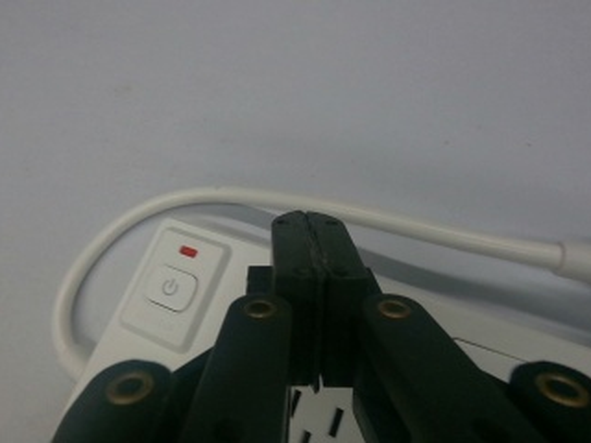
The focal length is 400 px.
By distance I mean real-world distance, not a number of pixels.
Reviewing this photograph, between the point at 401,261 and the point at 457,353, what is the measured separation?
92 mm

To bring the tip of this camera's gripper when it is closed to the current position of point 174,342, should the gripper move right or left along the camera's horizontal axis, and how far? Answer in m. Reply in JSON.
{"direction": "left", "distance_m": 0.040}

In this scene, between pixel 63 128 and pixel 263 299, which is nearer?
pixel 263 299

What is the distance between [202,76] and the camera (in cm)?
21.0

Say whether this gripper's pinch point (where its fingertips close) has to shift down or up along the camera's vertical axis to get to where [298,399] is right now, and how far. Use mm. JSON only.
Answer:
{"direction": "down", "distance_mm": 45}

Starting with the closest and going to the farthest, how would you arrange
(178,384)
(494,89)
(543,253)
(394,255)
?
(178,384)
(543,253)
(394,255)
(494,89)

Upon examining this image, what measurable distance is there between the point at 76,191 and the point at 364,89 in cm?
14.9

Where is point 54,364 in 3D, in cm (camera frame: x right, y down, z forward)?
(-9.9, 5.9, 15.8)

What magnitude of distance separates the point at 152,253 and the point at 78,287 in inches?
2.04

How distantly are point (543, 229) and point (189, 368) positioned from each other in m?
0.136

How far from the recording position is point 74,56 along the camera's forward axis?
0.238 metres

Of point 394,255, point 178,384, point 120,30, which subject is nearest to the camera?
point 178,384

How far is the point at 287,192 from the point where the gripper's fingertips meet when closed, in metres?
0.047

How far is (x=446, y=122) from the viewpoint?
173 mm

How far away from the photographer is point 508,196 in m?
0.156

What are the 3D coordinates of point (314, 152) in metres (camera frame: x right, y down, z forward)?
(0.008, -0.031, 0.179)

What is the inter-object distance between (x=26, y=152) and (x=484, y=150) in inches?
9.03

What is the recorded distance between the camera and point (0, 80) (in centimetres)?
24.7

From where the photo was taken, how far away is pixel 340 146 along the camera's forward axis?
177 millimetres

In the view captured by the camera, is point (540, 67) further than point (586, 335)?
Yes

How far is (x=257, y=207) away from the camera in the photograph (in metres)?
0.171

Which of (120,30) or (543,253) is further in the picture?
(120,30)

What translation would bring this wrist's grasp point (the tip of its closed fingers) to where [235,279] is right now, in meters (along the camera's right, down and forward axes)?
(-0.021, 0.013, 0.020)

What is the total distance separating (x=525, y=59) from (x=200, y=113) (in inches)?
5.88

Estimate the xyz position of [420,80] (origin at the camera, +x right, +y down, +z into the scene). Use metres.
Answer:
(0.056, -0.064, 0.184)

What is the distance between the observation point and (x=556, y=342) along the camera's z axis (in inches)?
4.39

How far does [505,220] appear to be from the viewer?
153 mm
